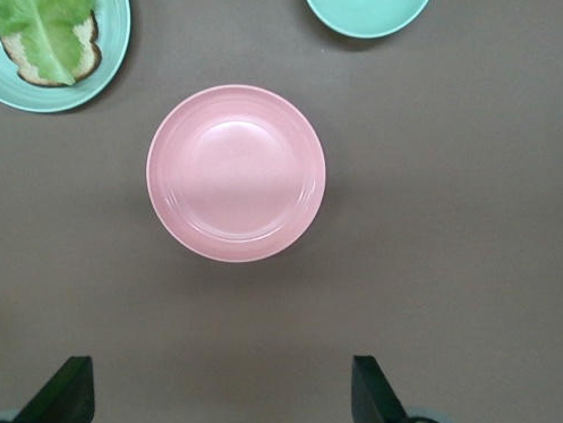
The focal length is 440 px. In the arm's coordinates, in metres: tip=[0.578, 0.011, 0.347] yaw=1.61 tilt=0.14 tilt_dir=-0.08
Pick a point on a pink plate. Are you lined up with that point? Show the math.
Pink plate: pixel (238, 174)
Where the gripper would land: (247, 183)
Gap right in the picture ≈ -0.011 m
Gap up in the picture ≈ 0.011 m
Picture right, in the arm's axes = (cos(yaw), sin(yaw)) = (cos(1.61), sin(1.61)) = (-0.039, 0.999)
Picture up, in the arm's axes = (-sin(yaw), cos(yaw)) = (-0.999, -0.039)
Move = gap right * picture right + gap up * picture up = -0.011 * (-0.039, 0.999) + 0.011 * (-0.999, -0.039) = (-0.011, -0.011) m
Target = tip + move = (0.578, 0.011) + (-0.011, -0.011) = (0.567, 0.000) m
Distance to move = sqrt((-0.011)^2 + (-0.011)^2) = 0.016 m
Lined up (within 0.02 m)? 0.016 < 0.02, so yes
